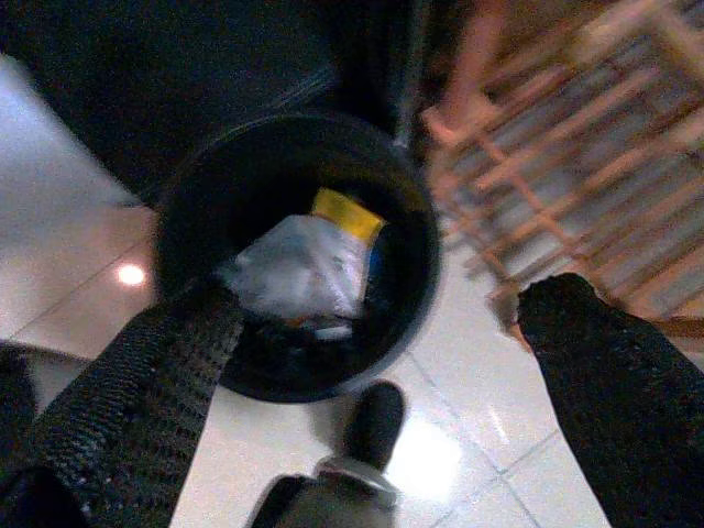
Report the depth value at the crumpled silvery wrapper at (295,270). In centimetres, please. Around 50.5 centimetres.
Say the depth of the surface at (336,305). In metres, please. Roughly 0.502 metres.
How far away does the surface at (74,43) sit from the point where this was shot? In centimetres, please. The camera is 41.6 centimetres from the surface at (74,43).
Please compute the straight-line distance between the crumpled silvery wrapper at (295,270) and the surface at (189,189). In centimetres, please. It comes to 14.4 centimetres.
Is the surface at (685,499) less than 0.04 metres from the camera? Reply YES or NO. NO.
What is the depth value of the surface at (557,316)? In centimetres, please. 9.1 centimetres or so.
